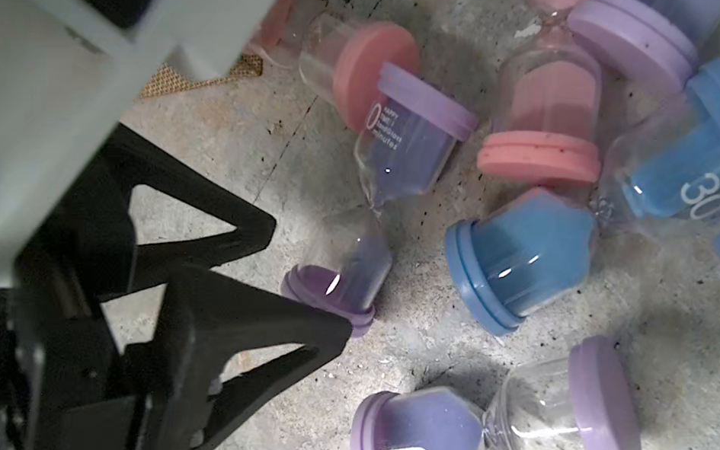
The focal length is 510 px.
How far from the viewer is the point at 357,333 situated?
9.62 inches

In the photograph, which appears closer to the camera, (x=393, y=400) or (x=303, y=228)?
(x=393, y=400)

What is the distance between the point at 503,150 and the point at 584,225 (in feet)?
0.123

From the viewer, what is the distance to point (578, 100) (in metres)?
0.183

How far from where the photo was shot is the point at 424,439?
18.9 cm

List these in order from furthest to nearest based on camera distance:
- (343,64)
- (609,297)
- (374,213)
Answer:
(374,213) → (343,64) → (609,297)

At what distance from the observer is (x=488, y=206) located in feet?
0.724

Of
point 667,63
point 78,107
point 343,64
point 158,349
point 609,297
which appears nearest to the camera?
point 78,107

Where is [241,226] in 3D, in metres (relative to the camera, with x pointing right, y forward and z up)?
(-0.048, 0.222, -0.002)

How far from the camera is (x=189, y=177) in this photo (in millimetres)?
201

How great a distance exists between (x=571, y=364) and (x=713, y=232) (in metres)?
0.069

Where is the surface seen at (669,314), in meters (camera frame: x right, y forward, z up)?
(0.112, 0.175, -0.030)

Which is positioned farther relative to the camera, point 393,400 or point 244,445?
point 244,445

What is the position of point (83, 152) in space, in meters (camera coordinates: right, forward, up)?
(-0.058, 0.116, 0.013)

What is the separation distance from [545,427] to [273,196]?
0.636 ft

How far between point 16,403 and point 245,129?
0.212m

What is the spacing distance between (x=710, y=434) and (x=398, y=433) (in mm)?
110

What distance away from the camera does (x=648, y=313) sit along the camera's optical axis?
17.9 centimetres

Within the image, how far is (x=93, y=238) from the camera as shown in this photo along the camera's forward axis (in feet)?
0.445

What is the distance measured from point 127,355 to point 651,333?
0.171 metres

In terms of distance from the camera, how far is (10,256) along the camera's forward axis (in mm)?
121

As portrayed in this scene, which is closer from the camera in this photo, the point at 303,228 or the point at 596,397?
the point at 596,397

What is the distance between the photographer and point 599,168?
177mm
